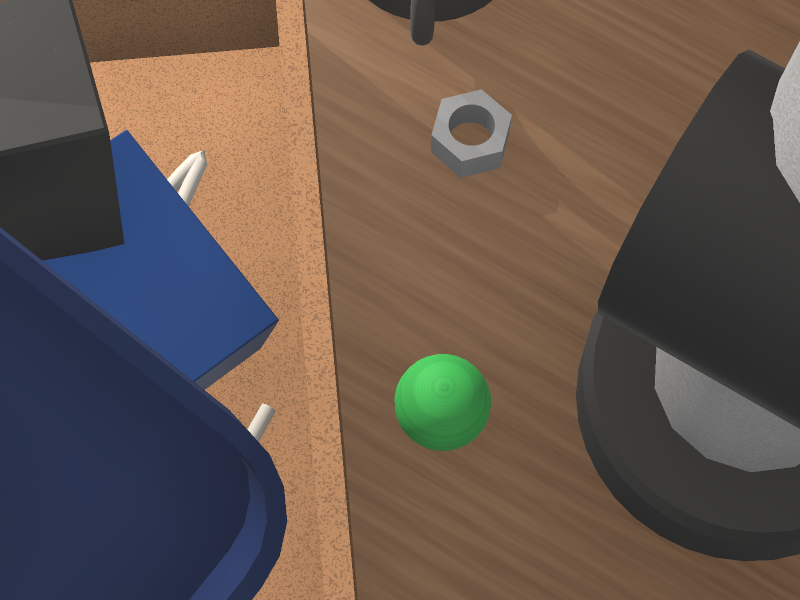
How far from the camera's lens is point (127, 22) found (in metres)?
0.757

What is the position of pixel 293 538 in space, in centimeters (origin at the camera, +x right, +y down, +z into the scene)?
(-4.4, 9.8, 70.2)

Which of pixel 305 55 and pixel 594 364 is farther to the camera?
pixel 594 364

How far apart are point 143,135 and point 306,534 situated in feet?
0.653

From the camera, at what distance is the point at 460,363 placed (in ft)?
2.287

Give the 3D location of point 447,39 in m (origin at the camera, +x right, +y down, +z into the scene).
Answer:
(0.022, -0.120, 0.794)

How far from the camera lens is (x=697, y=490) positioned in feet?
2.220

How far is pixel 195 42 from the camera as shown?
0.778m

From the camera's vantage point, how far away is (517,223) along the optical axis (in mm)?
759

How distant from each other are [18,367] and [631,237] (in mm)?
216

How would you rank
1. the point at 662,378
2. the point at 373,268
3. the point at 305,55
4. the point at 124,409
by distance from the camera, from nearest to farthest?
the point at 305,55, the point at 124,409, the point at 662,378, the point at 373,268

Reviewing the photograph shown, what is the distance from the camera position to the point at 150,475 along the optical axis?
1.997ft

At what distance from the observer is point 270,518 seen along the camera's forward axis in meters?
0.574

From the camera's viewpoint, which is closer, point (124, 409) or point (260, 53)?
point (124, 409)

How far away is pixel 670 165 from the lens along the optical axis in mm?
548

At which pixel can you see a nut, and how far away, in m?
(470,112), 0.769 m

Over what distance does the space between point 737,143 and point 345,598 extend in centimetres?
19.4

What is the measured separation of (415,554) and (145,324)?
0.475 ft
